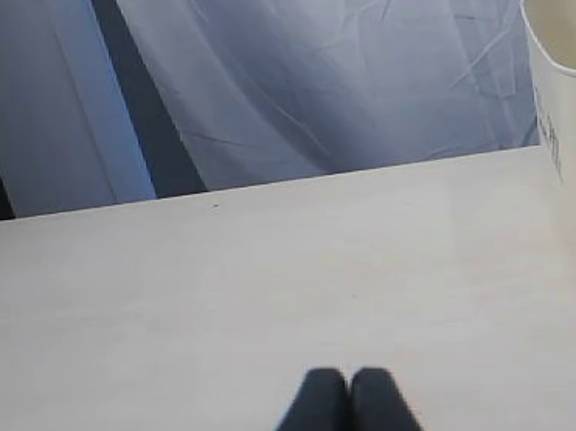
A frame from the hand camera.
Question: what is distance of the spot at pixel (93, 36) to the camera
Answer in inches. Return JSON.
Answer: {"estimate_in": 39.7}

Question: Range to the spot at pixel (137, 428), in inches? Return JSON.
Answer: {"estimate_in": 17.5}

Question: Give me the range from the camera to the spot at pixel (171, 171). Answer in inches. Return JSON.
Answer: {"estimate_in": 40.8}

